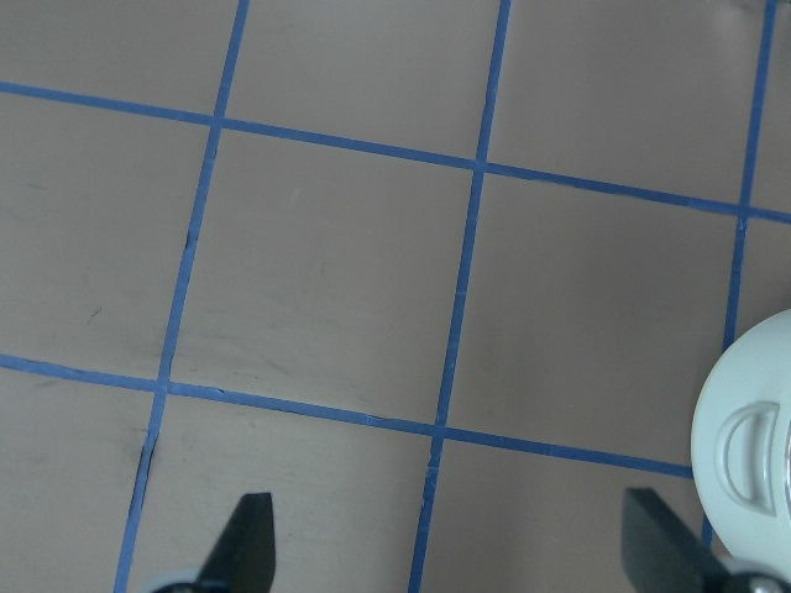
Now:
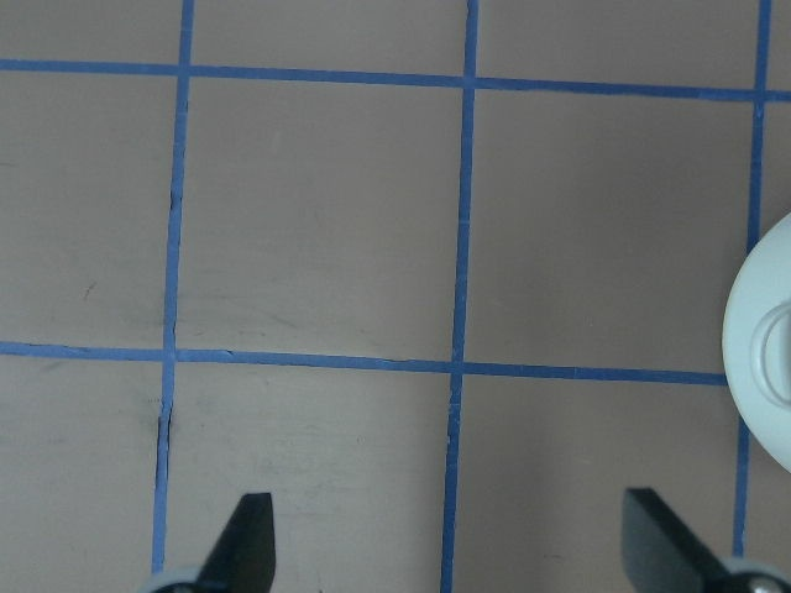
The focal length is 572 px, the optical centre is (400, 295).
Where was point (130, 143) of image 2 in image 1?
[156, 182]
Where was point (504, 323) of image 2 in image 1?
[489, 393]
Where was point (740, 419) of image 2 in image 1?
[703, 512]
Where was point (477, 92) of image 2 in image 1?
[486, 175]
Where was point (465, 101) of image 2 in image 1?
[474, 183]
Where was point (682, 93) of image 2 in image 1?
[673, 200]
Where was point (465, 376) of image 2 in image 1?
[446, 440]
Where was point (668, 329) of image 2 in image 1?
[642, 418]
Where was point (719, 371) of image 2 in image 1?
[687, 463]
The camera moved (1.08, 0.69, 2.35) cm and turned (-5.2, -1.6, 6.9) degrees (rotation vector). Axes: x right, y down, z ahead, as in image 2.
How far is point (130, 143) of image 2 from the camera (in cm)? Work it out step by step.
In image 1: (156, 182)
Lens distortion: small
Without the rotation = (156, 182) rotated by (5.2, 1.6, -6.9) degrees = (155, 159)
Disparity in x = 155 − 130 = 25 px
Pixels from centre = 155 − 400 = -245 px
Depth = (focal length × move right − pixels from centre × move ahead) / disparity = (572 × 1.08 − (-245) × 2.35) / 25 = (617.76 − (-575.75)) / 25 = 1193.51 / 25 = 47.7 cm
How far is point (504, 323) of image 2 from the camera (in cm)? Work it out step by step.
In image 1: (489, 393)
Lens distortion: small
Without the rotation = (489, 393) rotated by (5.2, 1.6, -6.9) degrees = (512, 328)
Disparity in x = 512 − 504 = 8 px, too small to triangulate
Estimated depth ≈ 47.6 cm
